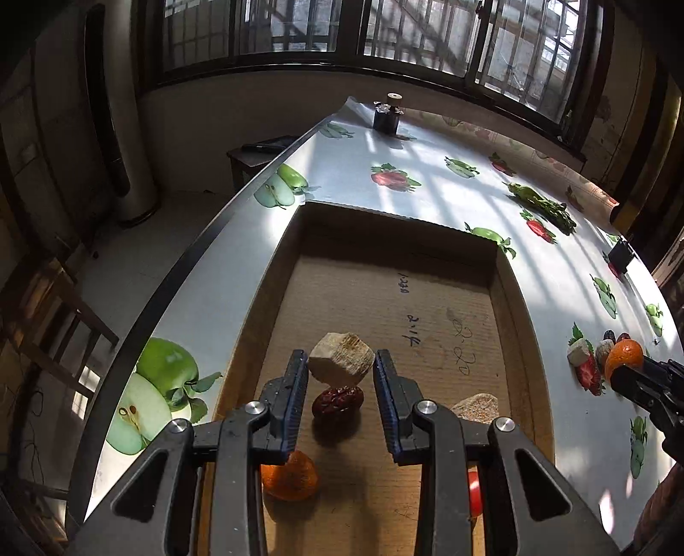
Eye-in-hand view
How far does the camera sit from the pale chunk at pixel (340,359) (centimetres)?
11.0
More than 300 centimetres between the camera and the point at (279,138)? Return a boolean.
false
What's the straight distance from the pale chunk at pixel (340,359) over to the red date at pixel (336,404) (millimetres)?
47
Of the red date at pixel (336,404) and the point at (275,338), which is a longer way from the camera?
point at (275,338)
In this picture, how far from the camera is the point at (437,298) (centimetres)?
22.0
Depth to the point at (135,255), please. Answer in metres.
1.183
